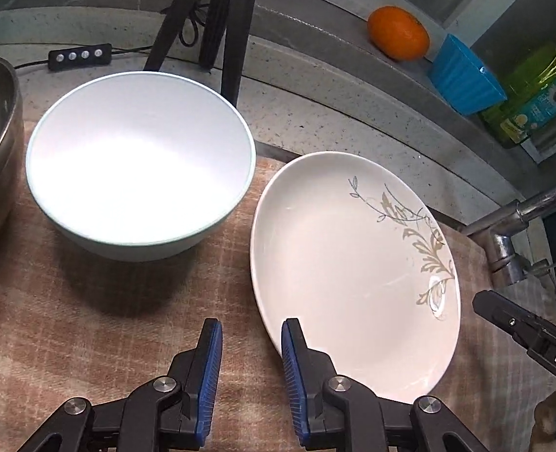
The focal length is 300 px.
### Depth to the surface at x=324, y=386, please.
about 7.5 cm

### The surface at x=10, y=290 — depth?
about 11.3 cm

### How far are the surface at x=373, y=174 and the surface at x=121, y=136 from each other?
about 18.7 cm

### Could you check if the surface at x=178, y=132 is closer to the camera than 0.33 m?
yes

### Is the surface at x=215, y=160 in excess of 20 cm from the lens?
no

